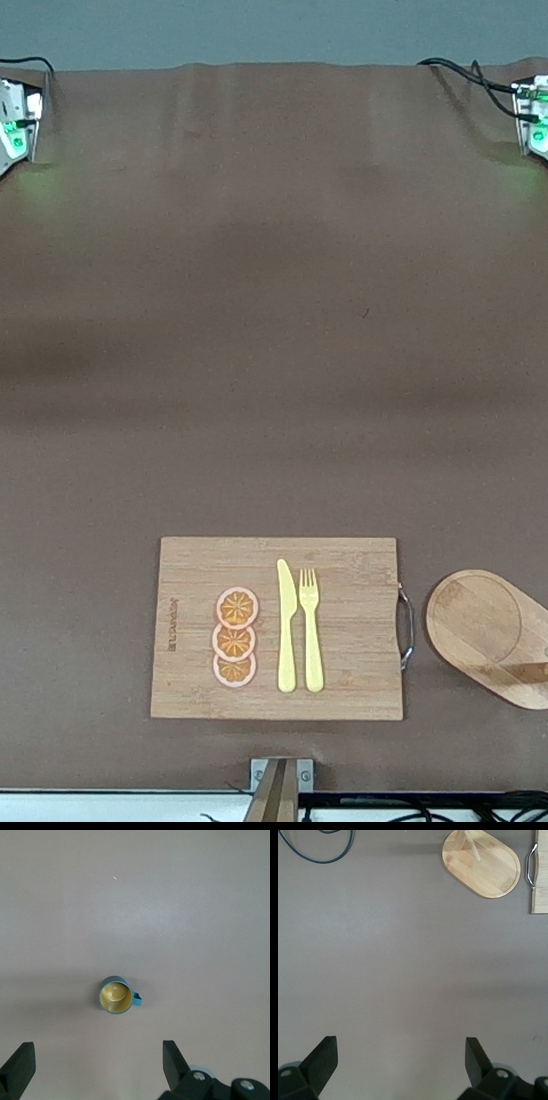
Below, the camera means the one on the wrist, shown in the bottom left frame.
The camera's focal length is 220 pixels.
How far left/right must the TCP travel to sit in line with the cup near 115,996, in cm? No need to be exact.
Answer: right: 2
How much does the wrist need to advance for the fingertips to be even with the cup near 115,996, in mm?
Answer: 426
